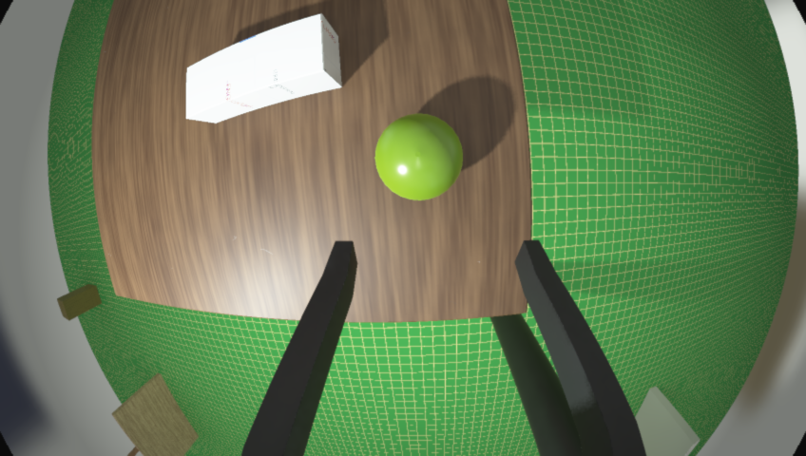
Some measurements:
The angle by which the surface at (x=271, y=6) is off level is 0 deg.
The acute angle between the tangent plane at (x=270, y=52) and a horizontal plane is 0 deg.
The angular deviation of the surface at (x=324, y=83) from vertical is 0 deg.
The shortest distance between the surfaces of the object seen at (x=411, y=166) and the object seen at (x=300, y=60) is 5.6 centimetres.
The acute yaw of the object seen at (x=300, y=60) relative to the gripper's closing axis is 6 deg.
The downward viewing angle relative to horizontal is 77 deg.
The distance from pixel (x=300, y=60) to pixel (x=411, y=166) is 10.8 centimetres.
